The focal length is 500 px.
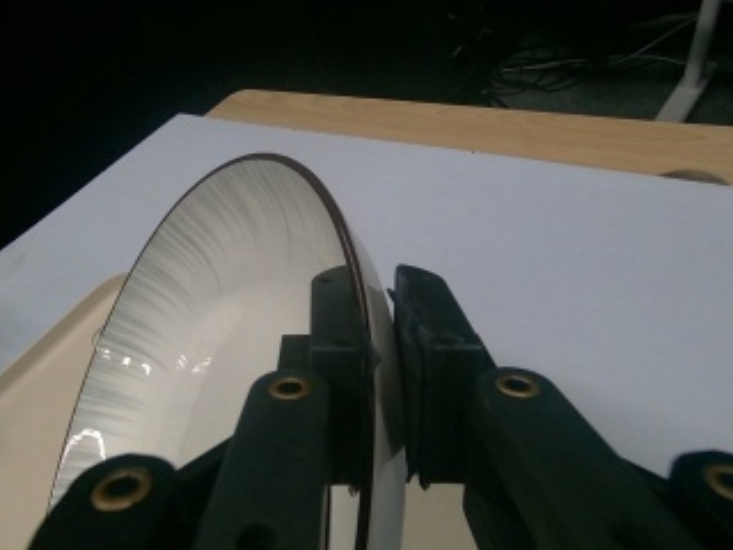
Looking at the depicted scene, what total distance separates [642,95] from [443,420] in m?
1.78

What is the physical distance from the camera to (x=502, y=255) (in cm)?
33.6

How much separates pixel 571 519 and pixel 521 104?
1790mm

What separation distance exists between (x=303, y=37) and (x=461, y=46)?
67.4cm

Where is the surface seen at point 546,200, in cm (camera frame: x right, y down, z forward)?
(12.7, -5.3, 36.2)

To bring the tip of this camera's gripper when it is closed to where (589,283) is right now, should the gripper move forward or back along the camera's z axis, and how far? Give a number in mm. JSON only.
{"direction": "forward", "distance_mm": 194}

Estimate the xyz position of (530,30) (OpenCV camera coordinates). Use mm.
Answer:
(614, -920, 1913)

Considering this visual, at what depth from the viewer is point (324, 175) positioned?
448 millimetres

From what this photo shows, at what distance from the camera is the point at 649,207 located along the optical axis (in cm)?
33.6

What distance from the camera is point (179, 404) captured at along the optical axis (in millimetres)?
173

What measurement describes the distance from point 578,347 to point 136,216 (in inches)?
15.92

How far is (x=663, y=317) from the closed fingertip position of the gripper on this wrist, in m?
0.23

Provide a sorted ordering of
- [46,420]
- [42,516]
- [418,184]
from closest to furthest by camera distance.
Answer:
[42,516], [46,420], [418,184]

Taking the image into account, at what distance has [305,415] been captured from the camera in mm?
63

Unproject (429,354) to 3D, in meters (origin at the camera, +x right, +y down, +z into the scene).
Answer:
(0.009, 0.012, 0.076)

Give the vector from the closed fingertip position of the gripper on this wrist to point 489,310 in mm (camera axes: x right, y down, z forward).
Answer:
(73, 15, 195)

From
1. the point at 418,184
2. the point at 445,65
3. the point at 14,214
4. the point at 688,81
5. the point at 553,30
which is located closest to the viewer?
the point at 418,184

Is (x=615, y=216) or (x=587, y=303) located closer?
(x=587, y=303)

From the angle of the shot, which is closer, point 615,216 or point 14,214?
point 615,216

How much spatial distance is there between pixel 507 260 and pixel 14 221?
2.512ft

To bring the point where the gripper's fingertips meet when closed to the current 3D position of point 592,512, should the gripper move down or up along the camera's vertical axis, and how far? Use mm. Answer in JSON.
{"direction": "down", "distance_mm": 17}

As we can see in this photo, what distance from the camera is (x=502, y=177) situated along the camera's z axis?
39.0 cm

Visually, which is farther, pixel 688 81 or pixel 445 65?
pixel 445 65

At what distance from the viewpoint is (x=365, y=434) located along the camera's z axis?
7.3cm

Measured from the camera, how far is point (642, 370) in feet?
0.86

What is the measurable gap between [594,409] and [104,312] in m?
0.35

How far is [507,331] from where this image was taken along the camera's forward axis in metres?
0.29
